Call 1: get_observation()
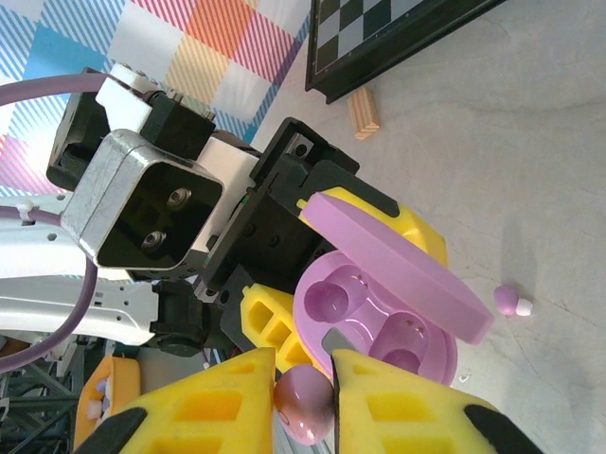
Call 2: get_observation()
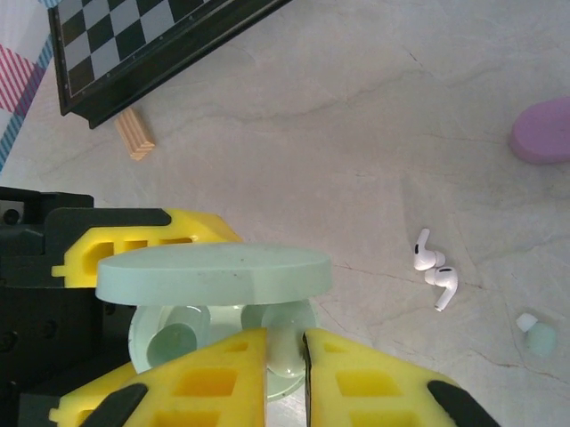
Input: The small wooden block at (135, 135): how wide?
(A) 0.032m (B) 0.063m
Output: (A) 0.032m
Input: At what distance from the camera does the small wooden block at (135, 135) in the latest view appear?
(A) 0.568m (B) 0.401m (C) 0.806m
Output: (B) 0.401m
